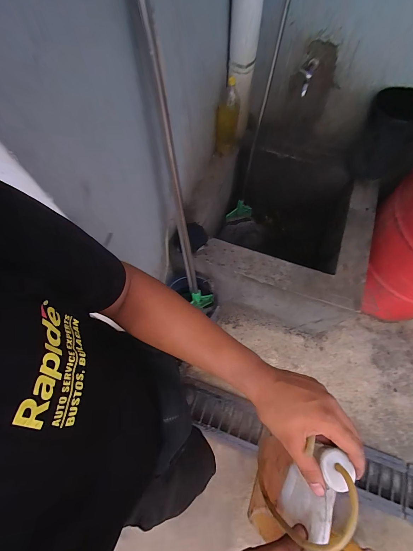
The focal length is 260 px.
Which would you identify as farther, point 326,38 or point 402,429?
point 402,429

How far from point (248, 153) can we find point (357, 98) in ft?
1.835

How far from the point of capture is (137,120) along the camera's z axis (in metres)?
0.677

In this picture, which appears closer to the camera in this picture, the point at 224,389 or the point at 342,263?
the point at 342,263

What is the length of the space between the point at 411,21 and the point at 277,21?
0.458 metres

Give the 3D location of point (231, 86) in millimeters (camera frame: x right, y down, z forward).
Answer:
(104, -774, 1063)

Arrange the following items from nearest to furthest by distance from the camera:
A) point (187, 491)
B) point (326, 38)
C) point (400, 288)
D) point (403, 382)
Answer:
point (187, 491), point (326, 38), point (400, 288), point (403, 382)

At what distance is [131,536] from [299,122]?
2065mm

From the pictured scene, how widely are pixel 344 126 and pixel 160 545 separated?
6.616ft

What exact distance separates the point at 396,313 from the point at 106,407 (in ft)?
5.083

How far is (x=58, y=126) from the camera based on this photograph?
0.751 metres

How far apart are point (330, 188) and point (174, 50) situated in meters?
1.097

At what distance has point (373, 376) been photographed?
4.535ft

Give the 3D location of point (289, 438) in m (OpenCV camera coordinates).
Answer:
(0.093, 0.183, 0.292)

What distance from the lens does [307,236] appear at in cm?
157.6

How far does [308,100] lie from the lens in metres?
1.200

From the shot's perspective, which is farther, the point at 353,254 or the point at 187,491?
the point at 353,254

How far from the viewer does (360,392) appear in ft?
4.422

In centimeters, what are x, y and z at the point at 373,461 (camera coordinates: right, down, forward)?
(80.5, 89.3, 124.8)

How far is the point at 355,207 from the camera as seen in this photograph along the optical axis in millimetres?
1219

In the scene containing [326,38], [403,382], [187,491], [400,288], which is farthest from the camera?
[403,382]

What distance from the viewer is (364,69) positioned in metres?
1.045

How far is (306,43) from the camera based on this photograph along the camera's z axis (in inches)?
39.08
